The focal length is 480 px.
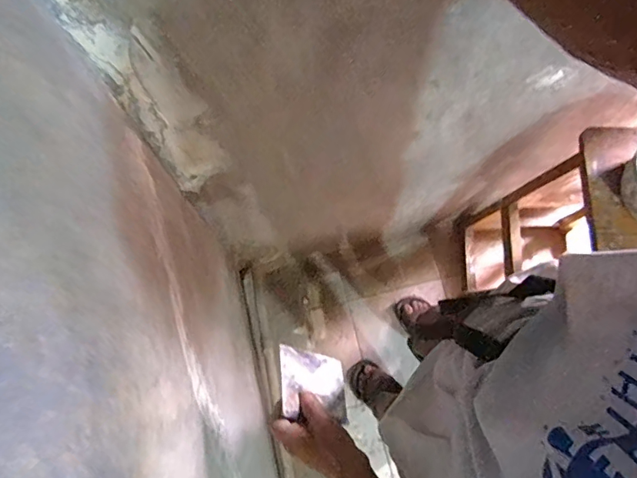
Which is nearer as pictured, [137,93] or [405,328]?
[137,93]

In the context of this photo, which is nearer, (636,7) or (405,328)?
(636,7)

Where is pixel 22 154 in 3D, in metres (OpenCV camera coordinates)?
(-0.200, -0.057, 0.332)

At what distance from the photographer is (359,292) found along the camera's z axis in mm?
1452

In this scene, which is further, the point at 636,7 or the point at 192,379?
the point at 192,379

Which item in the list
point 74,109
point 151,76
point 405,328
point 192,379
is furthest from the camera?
point 405,328

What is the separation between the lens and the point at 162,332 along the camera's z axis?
553mm

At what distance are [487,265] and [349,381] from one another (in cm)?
54.2

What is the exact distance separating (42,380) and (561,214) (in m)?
1.464

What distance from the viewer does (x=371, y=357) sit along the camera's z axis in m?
1.411

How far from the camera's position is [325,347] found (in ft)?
4.663

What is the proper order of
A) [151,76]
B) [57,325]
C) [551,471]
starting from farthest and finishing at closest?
[151,76] > [57,325] > [551,471]

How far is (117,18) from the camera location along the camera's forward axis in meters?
0.467

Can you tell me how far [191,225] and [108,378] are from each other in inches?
19.62

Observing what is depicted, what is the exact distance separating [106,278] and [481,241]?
4.016ft

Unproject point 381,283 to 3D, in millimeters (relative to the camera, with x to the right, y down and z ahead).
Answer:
(193, 136, 1456)

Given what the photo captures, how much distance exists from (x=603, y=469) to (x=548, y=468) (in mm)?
49

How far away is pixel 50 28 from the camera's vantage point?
440 mm

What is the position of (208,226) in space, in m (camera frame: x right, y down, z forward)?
(-0.215, -0.024, 0.947)

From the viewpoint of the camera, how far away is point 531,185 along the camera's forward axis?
108.1 cm

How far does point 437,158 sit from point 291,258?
568 millimetres

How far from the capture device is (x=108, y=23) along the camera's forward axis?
0.469 m

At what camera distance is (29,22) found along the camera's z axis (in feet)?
1.330
